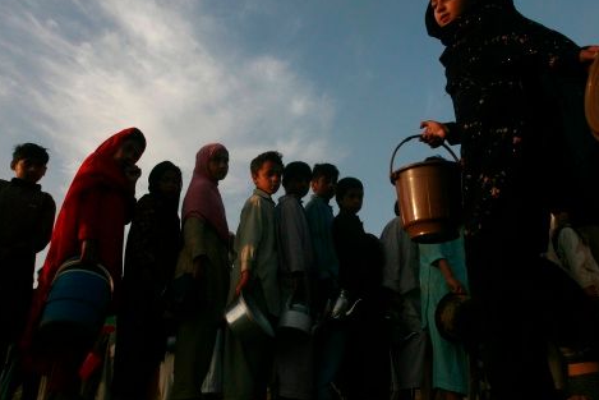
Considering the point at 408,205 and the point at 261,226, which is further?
the point at 261,226

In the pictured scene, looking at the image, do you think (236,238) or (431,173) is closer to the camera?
(431,173)

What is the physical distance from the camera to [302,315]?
465 centimetres

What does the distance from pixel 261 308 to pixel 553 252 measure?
251 centimetres

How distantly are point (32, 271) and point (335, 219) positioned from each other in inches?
101

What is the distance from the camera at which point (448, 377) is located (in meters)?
4.77

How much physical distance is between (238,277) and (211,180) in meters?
0.86

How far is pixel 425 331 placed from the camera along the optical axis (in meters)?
5.47

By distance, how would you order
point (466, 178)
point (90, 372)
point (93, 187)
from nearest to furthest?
1. point (466, 178)
2. point (93, 187)
3. point (90, 372)

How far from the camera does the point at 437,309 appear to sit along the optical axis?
15.6 feet

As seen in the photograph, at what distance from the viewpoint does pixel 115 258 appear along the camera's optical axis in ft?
14.8

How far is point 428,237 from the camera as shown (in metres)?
2.94

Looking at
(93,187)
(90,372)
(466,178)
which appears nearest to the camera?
(466,178)

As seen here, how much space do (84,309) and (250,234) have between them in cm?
146

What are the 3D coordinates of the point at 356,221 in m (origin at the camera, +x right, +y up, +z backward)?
(0.52, -0.20, -5.84)

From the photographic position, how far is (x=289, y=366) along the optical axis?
4.78m

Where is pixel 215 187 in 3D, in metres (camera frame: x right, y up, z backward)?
(-0.68, 0.10, -5.20)

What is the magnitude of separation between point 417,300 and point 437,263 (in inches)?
26.2

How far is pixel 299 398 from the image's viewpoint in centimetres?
471

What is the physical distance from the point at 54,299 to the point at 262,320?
1.39 metres

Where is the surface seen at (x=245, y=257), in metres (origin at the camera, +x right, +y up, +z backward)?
(-0.40, -0.43, -4.78)

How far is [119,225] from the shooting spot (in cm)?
462
